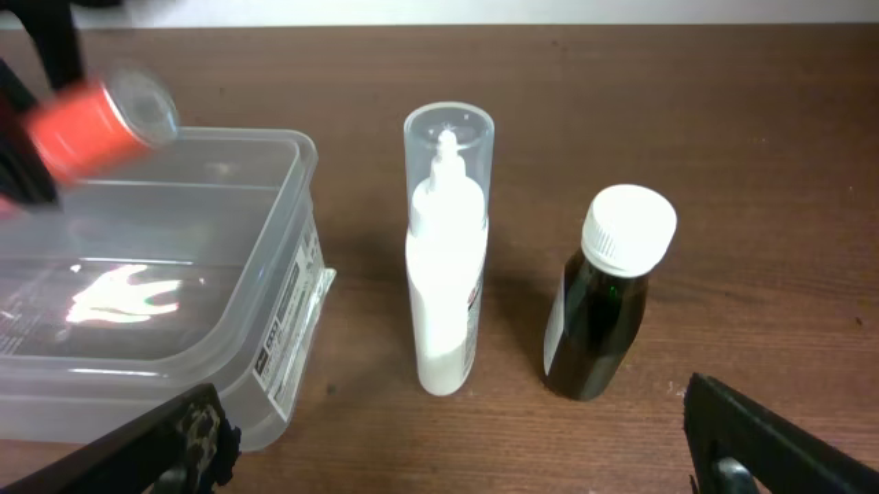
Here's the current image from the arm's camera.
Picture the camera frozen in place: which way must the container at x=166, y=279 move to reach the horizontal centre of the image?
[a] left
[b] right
[b]

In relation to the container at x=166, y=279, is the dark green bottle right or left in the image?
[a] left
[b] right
[b]

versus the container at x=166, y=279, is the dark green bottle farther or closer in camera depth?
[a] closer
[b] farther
[a]

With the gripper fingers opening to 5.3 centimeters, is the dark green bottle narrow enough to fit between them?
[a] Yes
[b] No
[a]

